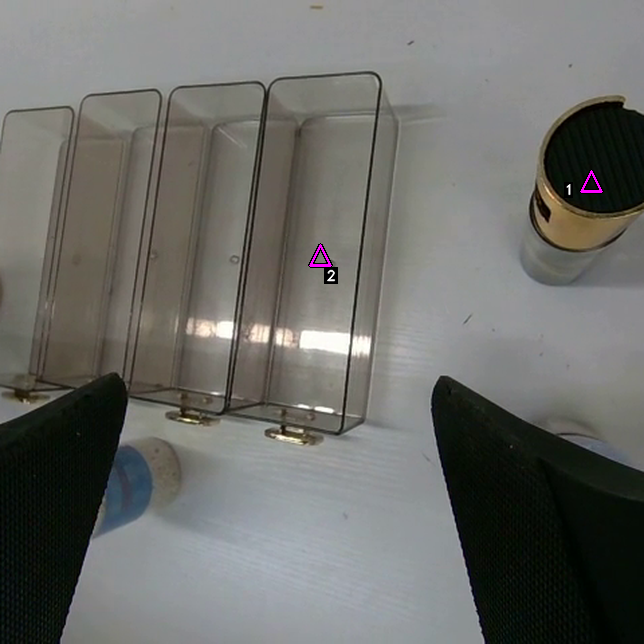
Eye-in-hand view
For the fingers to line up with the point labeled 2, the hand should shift 0.021m right.
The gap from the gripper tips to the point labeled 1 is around 0.128m.
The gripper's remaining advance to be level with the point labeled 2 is 0.207m.
